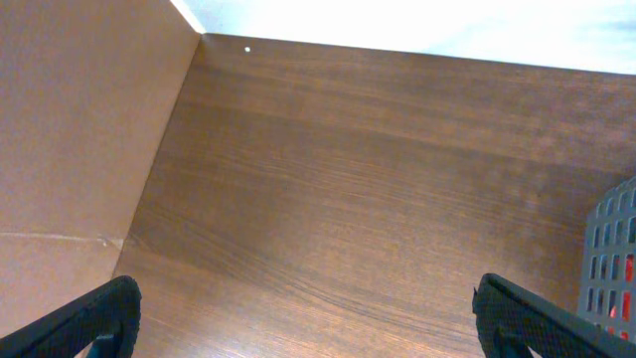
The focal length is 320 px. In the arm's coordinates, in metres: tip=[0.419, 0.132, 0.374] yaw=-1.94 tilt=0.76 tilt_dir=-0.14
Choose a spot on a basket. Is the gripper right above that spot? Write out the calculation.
Basket: pixel (611, 260)
Where the gripper would land: (375, 276)
Gap right in the picture ≈ 0.255 m
Gap up in the picture ≈ 0.020 m
Picture right, in the arm's axes = (cos(yaw), sin(yaw)) = (cos(-1.94), sin(-1.94)) = (-0.361, -0.933)
Picture up, in the arm's axes = (-sin(yaw), cos(yaw)) = (0.933, -0.361)
Move = gap right × picture right + gap up × picture up = 0.255 × (-0.361, -0.933) + 0.020 × (0.933, -0.361) = (-0.073, -0.245) m
Goal = tip + move = (0.419, 0.132) + (-0.073, -0.245) = (0.346, -0.113) m
Length of the move = √((-0.073)² + (-0.245)²) = 0.256 m
Lined up (within 0.02 m)? 0.256 ≥ 0.02, so no
